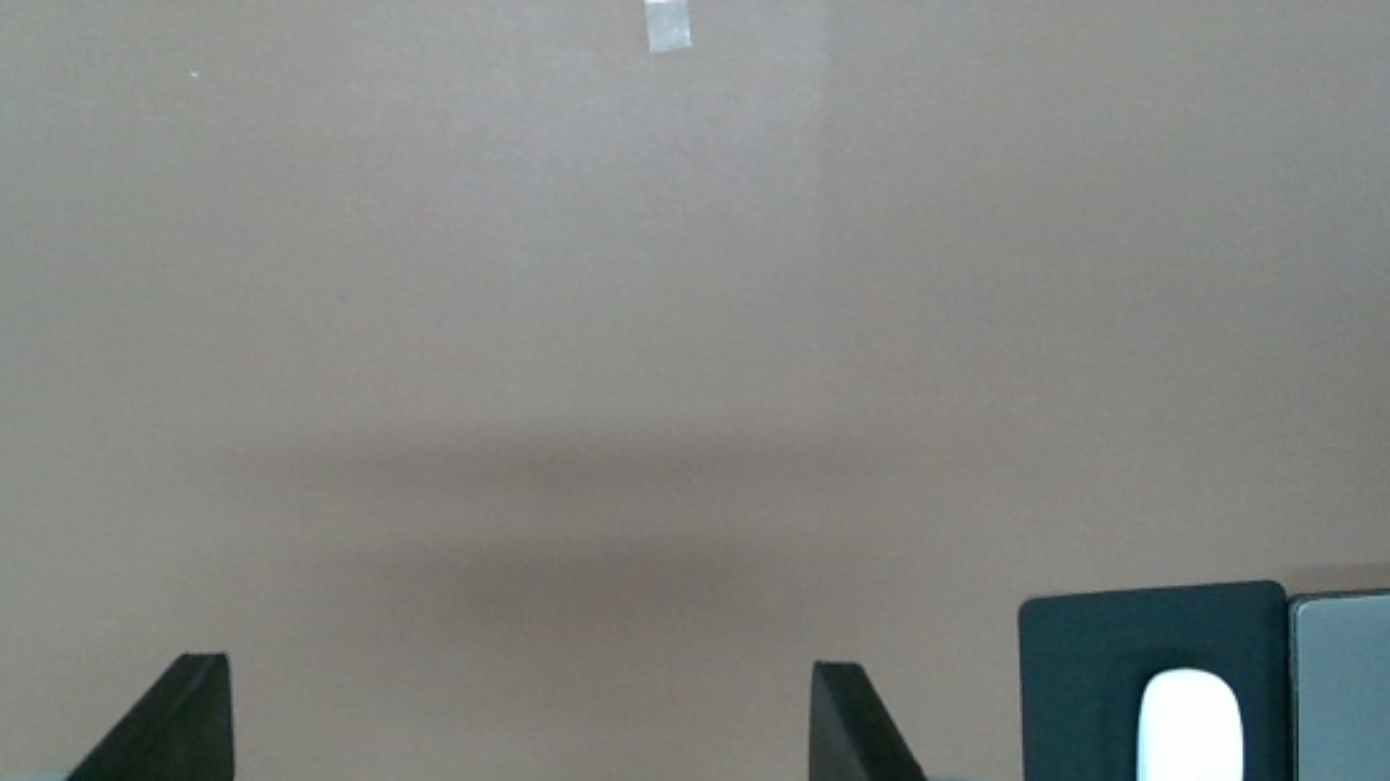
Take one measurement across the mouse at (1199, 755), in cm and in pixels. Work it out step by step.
Real span ≈ 6.0 cm
Edges: (1137, 755), (1241, 755)
Span in pixels = 1241 - 1137 = 104 px
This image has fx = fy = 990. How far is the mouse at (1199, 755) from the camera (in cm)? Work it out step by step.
Depth = focal length * real span / span in pixels = 990 * 6.0 / 104 = 57.1 cm
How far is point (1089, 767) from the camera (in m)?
0.596
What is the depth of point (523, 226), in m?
0.577
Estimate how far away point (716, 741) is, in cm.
60.4
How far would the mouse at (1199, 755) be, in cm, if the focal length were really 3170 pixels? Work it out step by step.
Depth = focal length * real span / span in pixels = 3170 * 6.0 / 104 = 182.9 cm
